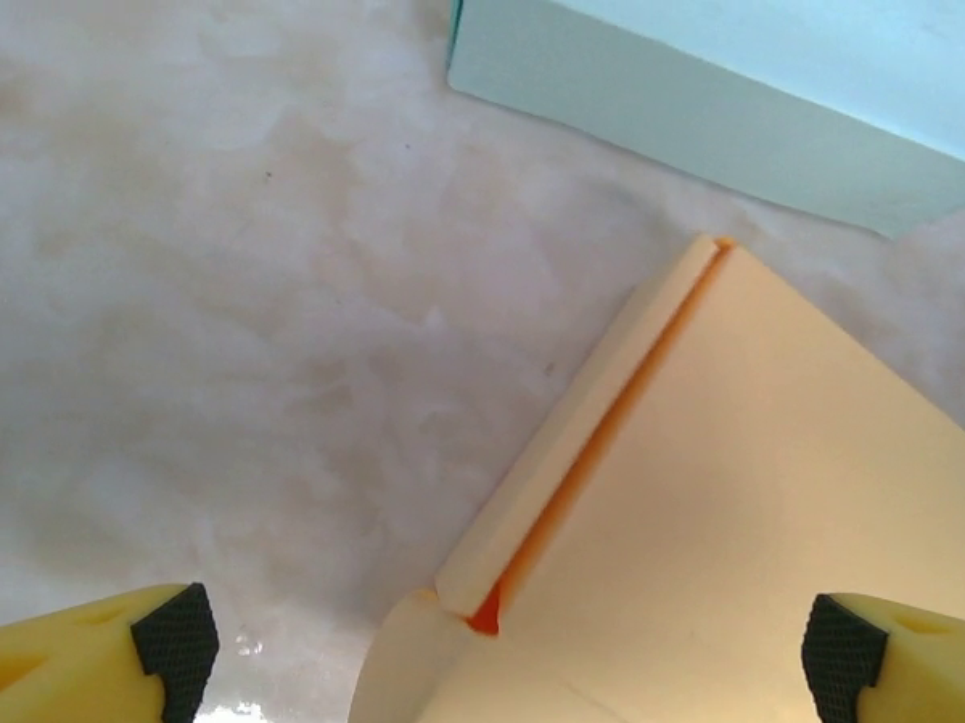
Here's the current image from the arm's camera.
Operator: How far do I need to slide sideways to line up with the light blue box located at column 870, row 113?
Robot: right: 3in
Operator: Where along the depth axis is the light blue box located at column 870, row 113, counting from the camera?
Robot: 6in
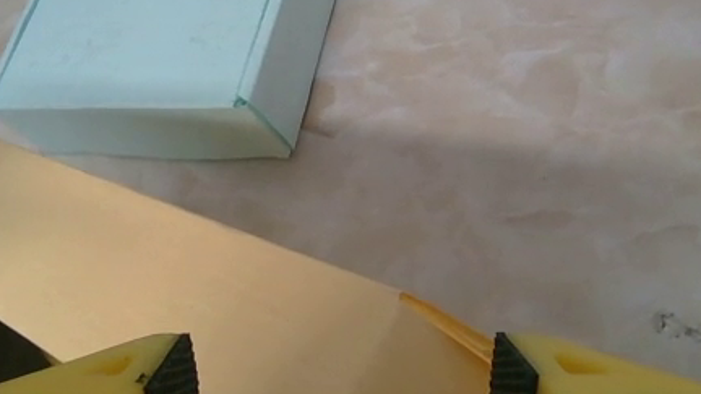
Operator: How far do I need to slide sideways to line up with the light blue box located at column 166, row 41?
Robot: left: 3in
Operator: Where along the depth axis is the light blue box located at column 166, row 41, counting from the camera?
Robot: 10in
